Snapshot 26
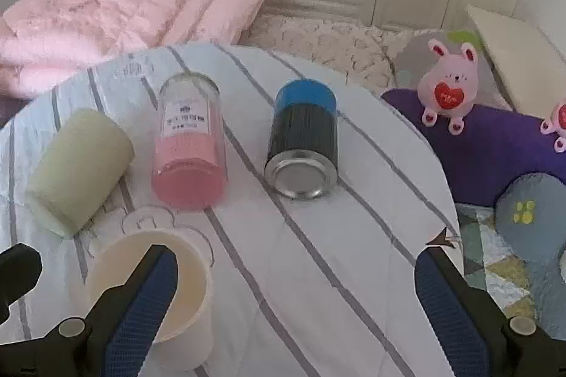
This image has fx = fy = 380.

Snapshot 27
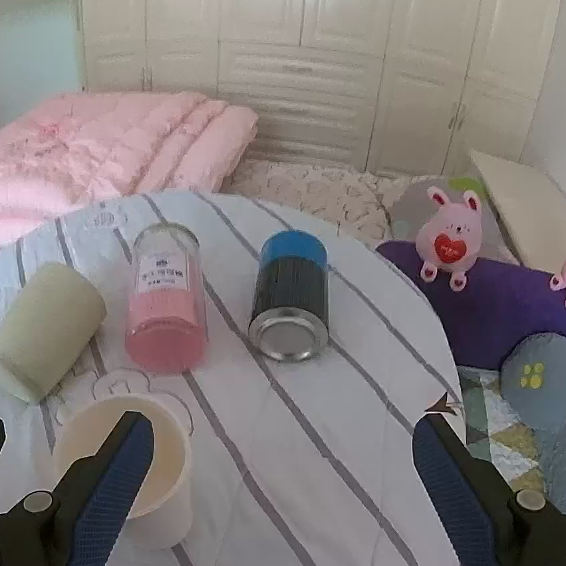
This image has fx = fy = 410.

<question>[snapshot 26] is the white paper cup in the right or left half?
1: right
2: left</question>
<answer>2</answer>
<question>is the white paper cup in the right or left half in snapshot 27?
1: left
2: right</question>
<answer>1</answer>
